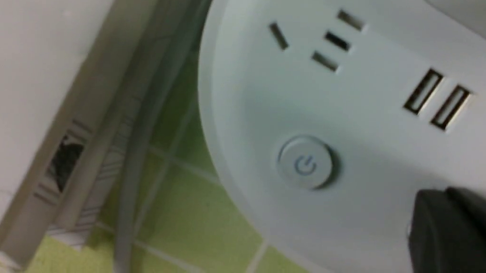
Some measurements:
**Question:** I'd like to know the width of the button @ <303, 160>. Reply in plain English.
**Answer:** My estimate is 0.6 inches.

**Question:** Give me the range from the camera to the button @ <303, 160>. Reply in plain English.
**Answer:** 4.8 inches.

